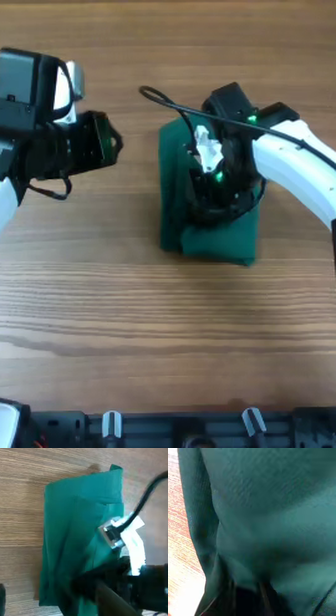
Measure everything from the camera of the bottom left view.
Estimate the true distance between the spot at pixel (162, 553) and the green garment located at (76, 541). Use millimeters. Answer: 311 mm
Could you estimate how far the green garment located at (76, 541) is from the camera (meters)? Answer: 0.285 m
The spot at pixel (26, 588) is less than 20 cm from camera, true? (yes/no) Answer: No
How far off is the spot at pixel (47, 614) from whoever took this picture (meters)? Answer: 0.303 m
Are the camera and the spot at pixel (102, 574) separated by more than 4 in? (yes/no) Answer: Yes
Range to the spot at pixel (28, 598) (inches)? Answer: 11.1 in
